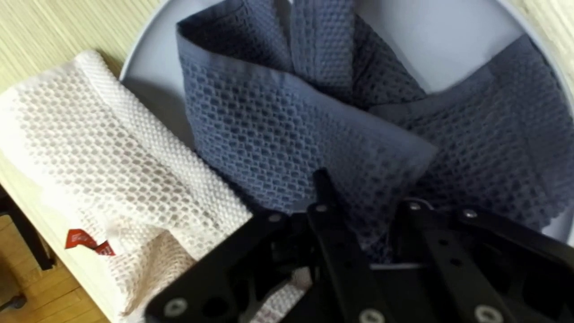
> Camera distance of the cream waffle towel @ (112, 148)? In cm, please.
about 19 cm
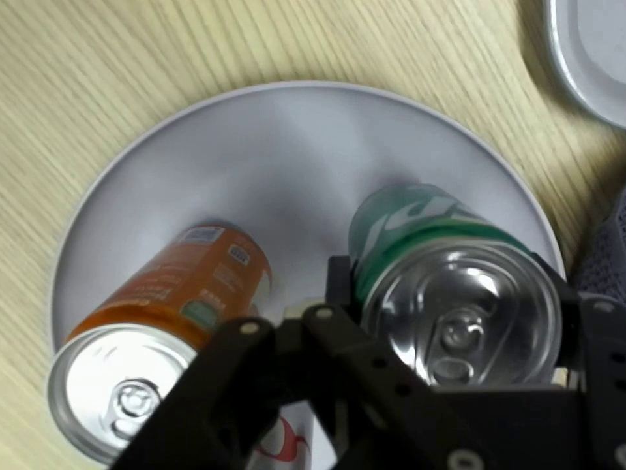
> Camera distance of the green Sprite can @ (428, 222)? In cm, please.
about 15 cm
